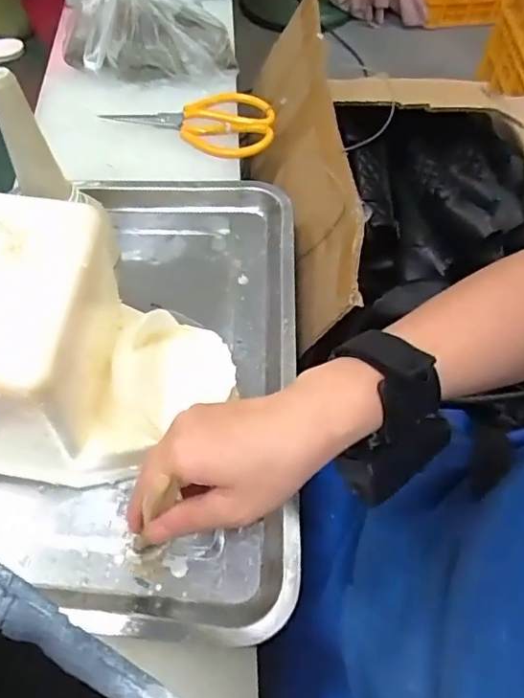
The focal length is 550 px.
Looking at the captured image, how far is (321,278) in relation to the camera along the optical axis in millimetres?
508

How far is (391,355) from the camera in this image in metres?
0.310

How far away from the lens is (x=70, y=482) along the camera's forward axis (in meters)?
0.394

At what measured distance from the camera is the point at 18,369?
278 mm

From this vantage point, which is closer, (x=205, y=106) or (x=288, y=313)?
(x=288, y=313)

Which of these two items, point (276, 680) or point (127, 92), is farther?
point (127, 92)

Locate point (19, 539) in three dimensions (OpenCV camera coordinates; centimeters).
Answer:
(-17.0, 13.3, 38.0)

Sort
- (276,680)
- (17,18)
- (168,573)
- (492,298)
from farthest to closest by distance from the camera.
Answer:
(17,18), (276,680), (168,573), (492,298)

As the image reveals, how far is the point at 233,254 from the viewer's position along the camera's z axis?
0.511 meters

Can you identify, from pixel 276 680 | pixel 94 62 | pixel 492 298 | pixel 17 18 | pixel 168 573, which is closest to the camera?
pixel 492 298

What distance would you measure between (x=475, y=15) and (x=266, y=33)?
0.849m

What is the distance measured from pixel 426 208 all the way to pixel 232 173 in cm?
31.0

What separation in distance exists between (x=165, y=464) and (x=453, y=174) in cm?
61.7

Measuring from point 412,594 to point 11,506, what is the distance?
277 mm

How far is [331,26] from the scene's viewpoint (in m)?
2.117

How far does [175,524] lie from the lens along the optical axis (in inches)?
11.91

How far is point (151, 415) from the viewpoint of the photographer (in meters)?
0.365

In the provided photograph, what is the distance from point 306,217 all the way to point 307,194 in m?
0.024

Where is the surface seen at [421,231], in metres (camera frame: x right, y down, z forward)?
(0.208, -0.159, 0.758)

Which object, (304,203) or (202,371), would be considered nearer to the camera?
(202,371)

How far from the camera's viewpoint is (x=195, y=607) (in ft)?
1.209

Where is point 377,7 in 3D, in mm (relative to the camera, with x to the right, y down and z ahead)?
(451, -1351, 2155)

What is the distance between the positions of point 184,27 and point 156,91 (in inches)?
3.09
